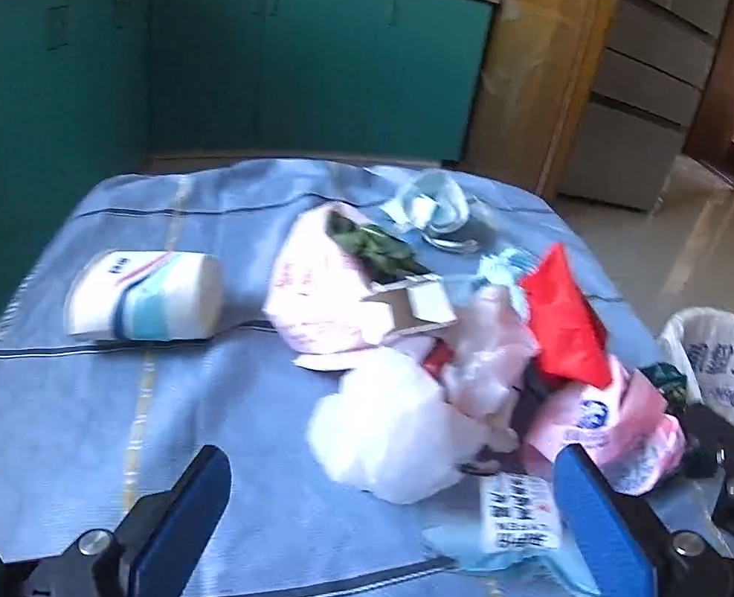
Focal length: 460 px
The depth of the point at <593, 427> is 181 millimetres.
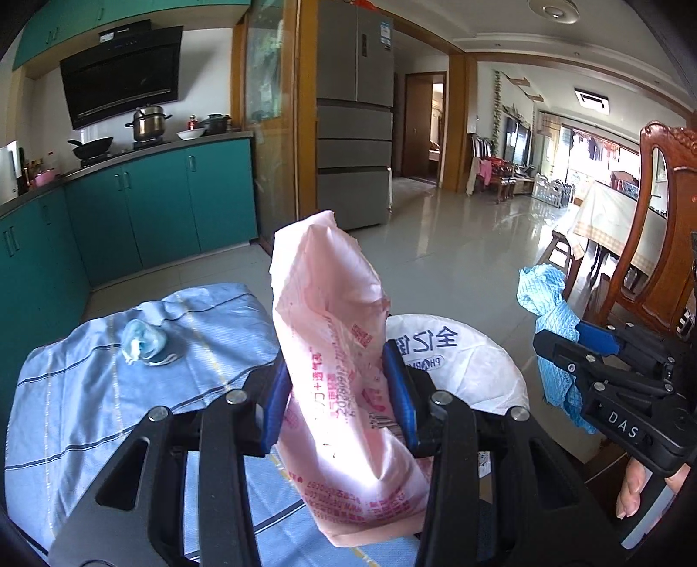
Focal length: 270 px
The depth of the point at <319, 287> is 107 millimetres.
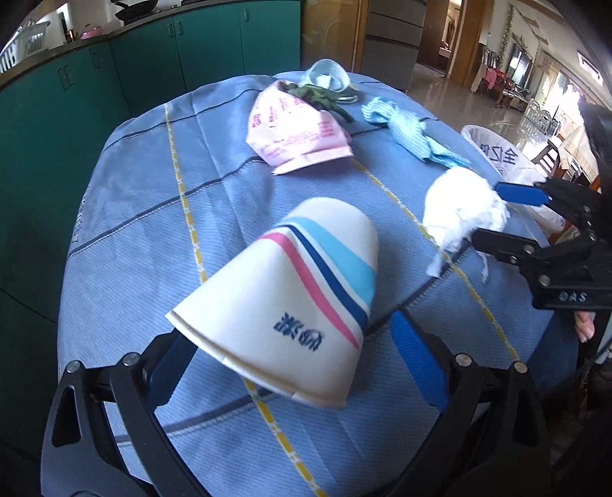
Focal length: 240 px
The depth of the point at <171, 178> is 197 millimetres.
